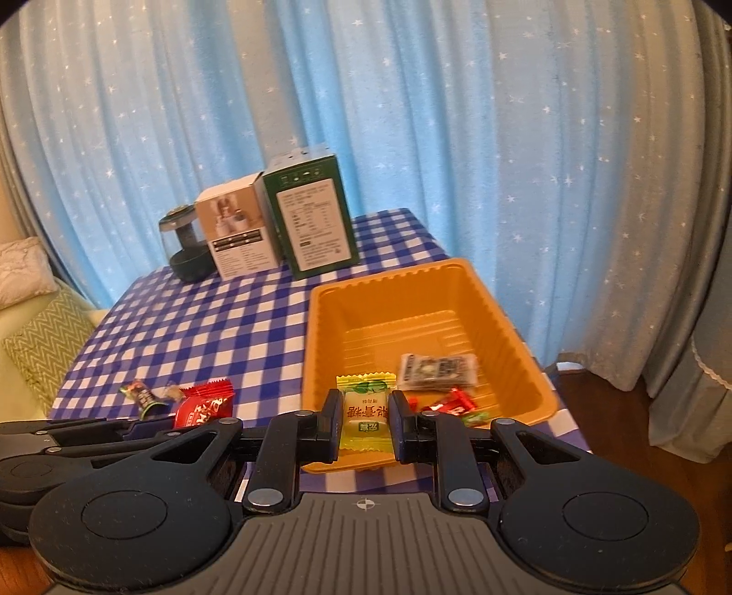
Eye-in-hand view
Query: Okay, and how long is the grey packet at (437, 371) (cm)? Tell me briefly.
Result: 8.6 centimetres end to end.
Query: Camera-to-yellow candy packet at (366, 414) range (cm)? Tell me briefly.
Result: About 13.5 centimetres.
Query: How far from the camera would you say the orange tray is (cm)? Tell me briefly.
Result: Around 45.3 centimetres.
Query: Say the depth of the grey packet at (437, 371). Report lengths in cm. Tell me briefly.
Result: It's roughly 35.6 centimetres from the lens.
